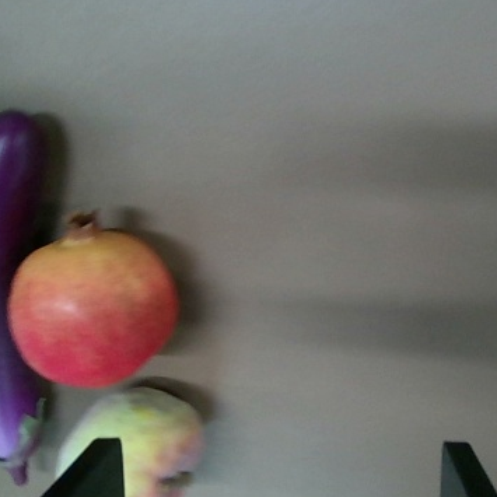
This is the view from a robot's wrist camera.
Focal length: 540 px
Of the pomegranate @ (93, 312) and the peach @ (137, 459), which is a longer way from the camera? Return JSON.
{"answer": "peach"}
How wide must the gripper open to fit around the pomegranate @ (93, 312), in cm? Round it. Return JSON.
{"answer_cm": 8}
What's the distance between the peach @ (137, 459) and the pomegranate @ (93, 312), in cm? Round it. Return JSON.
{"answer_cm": 9}
